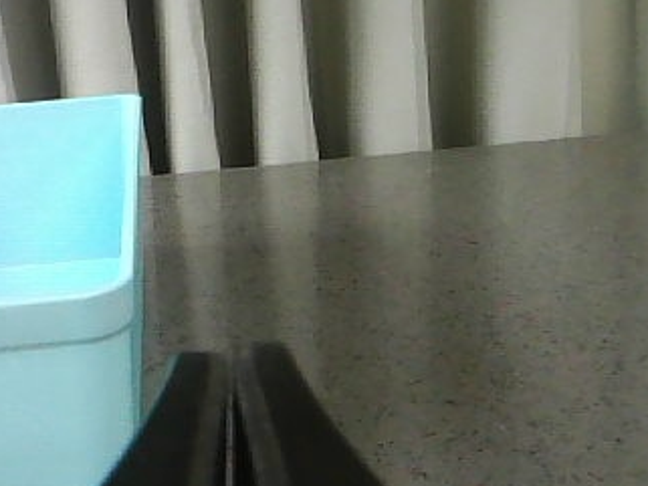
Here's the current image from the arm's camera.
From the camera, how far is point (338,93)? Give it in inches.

31.3in

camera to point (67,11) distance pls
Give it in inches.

28.5in

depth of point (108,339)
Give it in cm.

28.8cm

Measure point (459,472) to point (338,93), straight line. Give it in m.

0.469m

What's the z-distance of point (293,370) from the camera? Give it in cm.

10.8cm

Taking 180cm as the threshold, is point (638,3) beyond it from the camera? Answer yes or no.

No

